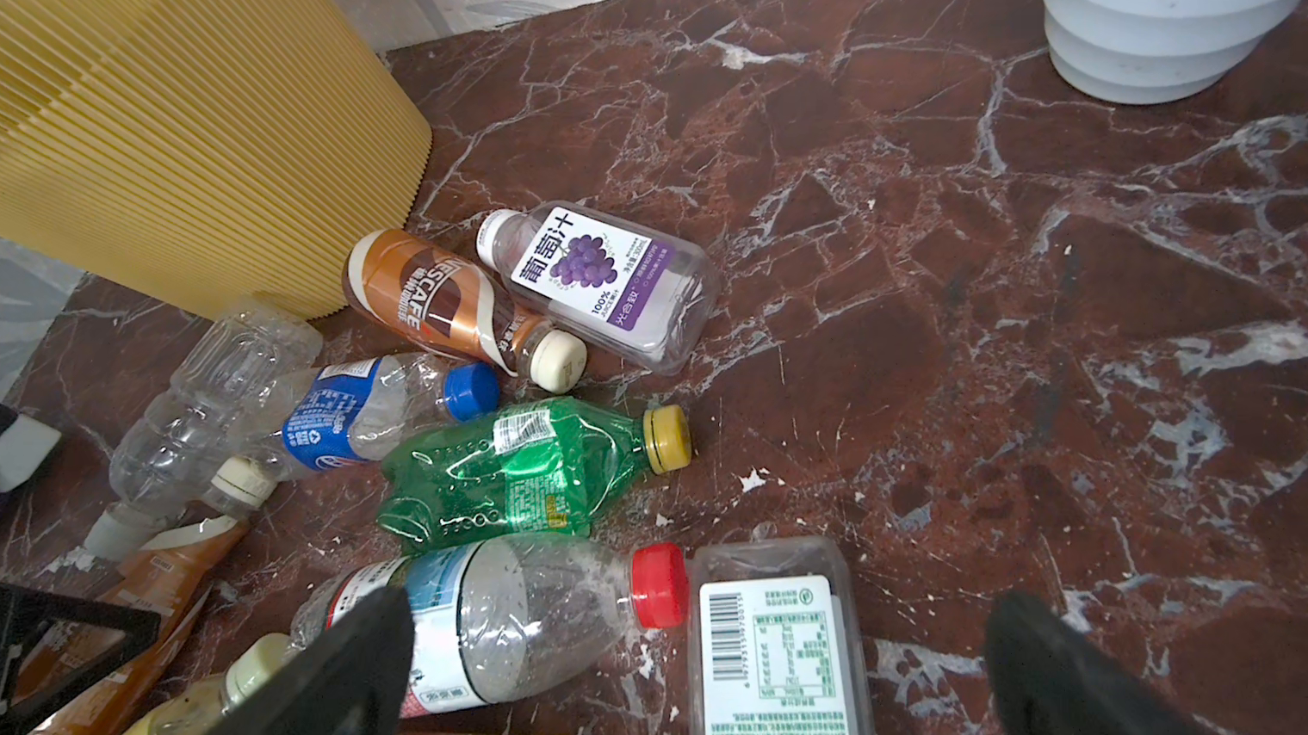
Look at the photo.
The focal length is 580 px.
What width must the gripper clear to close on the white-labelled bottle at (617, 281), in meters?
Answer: 0.067 m
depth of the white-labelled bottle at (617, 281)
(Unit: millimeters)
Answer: 326 mm
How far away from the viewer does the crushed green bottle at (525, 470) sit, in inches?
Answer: 11.7 in
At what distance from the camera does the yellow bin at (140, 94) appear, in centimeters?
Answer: 29.9 cm
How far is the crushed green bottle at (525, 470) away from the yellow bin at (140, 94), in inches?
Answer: 10.6 in
